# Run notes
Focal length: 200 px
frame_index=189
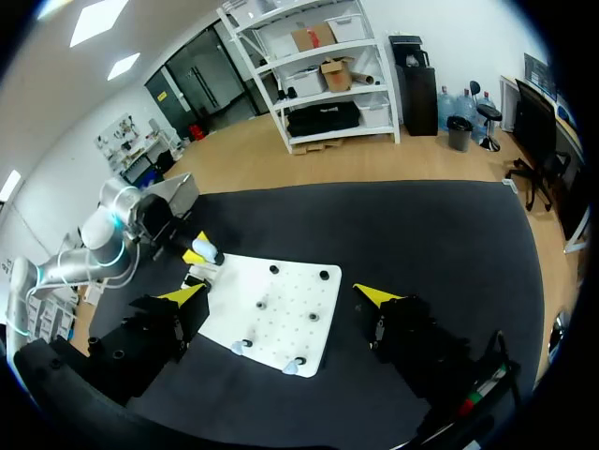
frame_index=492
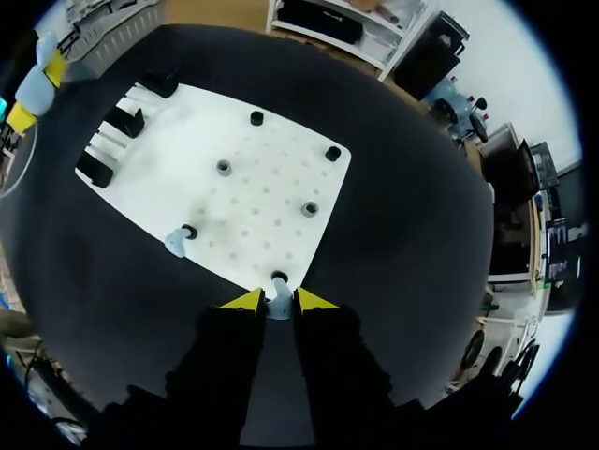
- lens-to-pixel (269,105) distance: 0.189 m
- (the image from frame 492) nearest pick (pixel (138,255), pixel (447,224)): pixel (138,255)
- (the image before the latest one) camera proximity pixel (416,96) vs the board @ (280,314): the board @ (280,314)
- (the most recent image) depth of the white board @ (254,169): 0.170 m
